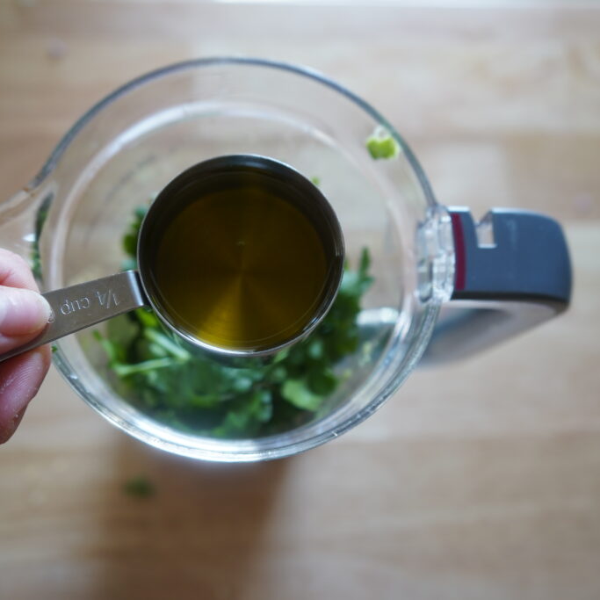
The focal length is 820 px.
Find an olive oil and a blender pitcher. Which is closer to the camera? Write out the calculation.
Olive oil: at (242, 258), depth ≈ 24.5 cm
Blender pitcher: at (365, 193), depth ≈ 28.7 cm
Comparison: 24.5 < 28.7
Closer to the camera: olive oil
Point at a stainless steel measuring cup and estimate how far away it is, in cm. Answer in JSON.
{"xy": [148, 285], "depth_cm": 23.0}
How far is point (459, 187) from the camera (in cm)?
32.5
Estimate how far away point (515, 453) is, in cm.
31.5
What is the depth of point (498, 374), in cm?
31.8
